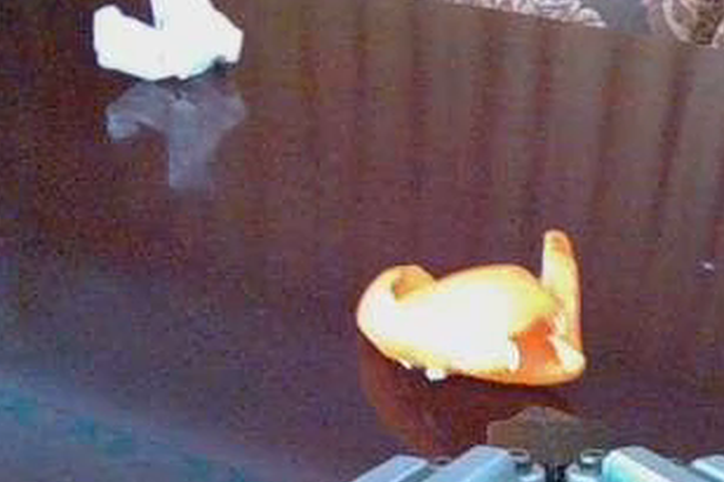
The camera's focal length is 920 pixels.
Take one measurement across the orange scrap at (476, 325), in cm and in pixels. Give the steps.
True size ≈ 5.7 cm
Edges: (374, 349), (580, 302)
Size in pixels = √((580 − 374)² + (349 − 302)²) = 211 px
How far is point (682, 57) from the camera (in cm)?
46.8
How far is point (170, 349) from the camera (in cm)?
24.1
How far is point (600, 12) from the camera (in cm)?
143.3
